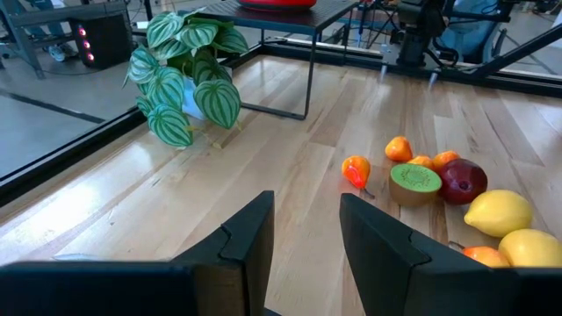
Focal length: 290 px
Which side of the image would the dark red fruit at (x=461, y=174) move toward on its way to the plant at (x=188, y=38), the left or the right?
Left.

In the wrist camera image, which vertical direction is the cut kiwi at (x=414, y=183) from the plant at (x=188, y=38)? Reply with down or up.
Down.

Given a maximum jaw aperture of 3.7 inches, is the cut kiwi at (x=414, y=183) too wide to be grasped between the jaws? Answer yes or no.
No.

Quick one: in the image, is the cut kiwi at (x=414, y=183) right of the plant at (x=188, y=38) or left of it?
Right.

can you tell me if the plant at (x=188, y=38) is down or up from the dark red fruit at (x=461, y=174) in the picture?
Up.

